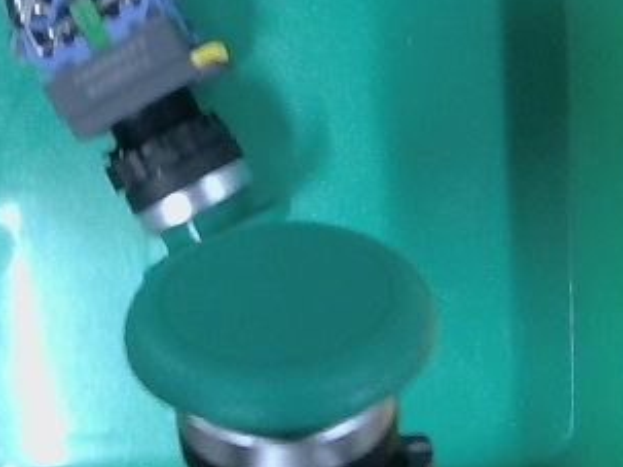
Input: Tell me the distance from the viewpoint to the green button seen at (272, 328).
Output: 5.2 inches
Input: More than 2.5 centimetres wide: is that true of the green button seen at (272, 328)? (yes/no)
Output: yes
